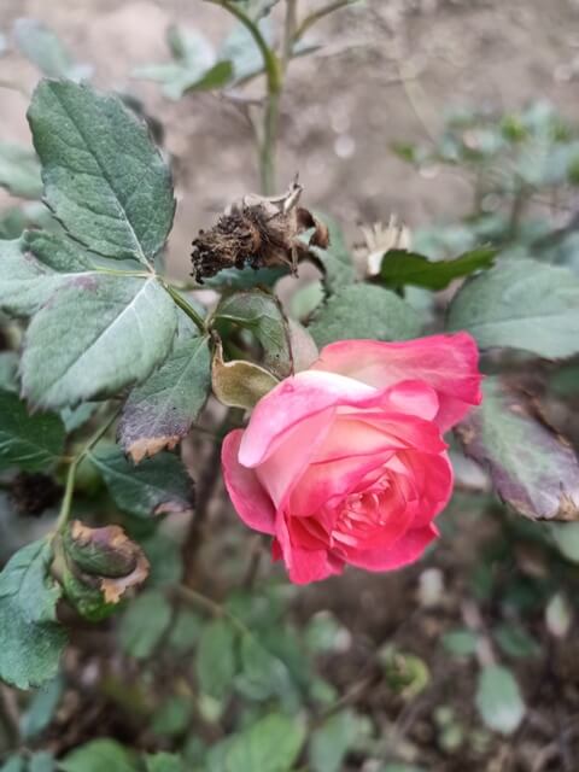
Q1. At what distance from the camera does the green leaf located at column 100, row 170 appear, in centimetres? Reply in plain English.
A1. 32.6 centimetres, roughly.

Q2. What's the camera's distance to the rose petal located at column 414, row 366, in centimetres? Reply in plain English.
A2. That's 32.0 centimetres.

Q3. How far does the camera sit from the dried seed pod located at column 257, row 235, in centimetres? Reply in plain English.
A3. Maybe 32.1 centimetres.

